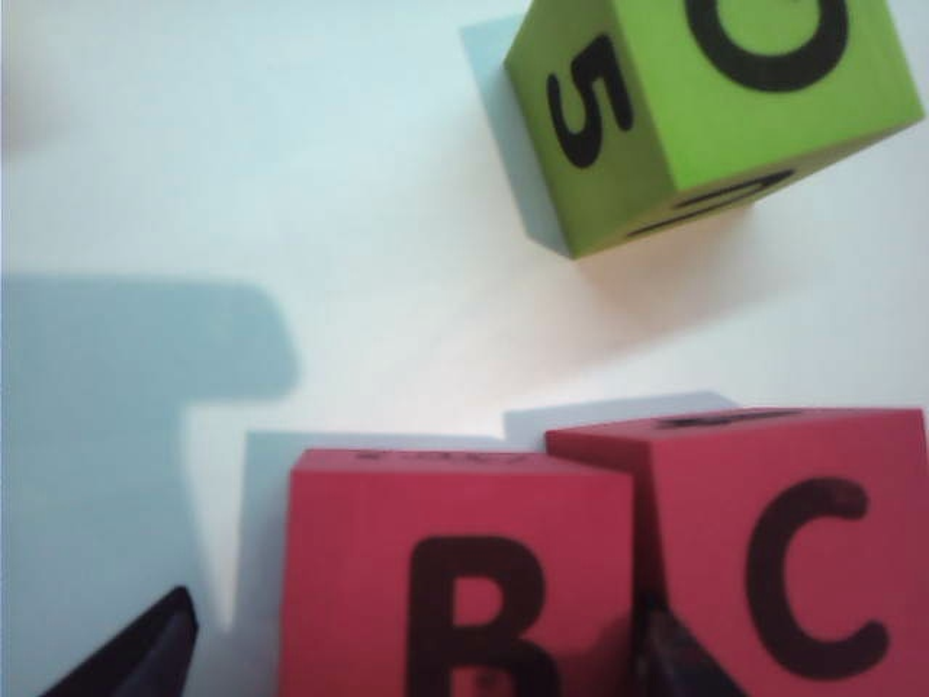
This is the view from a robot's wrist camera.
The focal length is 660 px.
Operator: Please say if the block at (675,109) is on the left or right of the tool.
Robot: right
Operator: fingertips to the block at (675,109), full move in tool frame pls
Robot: 4.1 cm right, then 6.2 cm up, then 4.7 cm forward
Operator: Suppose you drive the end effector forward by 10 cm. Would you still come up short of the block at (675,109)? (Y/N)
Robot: N
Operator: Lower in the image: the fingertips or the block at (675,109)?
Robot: the fingertips
